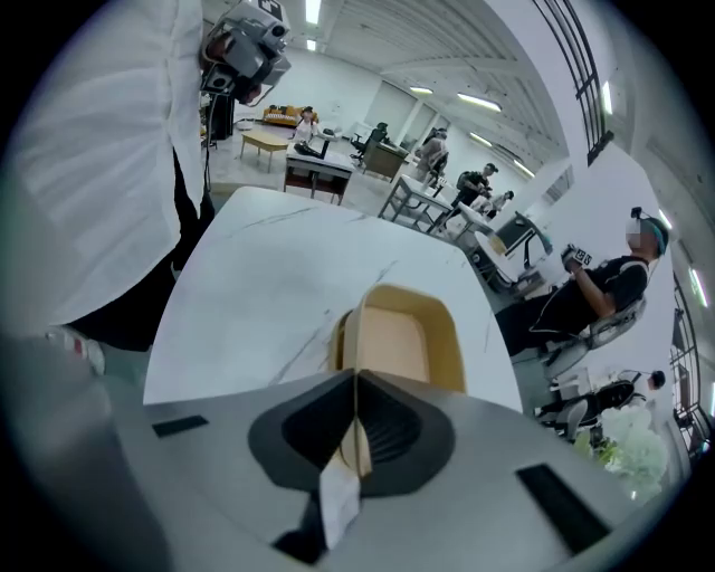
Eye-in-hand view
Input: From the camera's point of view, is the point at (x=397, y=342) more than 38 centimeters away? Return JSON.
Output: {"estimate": false}
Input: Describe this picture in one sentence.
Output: A fisheye view from a gripper shows a tan open container on a white marble-patterned table, in a large room where several people sit or stand among desks and chairs.
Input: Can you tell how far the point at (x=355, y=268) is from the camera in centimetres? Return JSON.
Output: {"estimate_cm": 30.7}
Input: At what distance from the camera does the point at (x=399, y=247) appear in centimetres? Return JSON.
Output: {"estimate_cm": 40.1}
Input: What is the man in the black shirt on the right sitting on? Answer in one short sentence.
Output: He is sitting on a chair.
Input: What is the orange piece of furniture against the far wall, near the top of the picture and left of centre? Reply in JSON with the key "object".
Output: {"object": "sofa"}
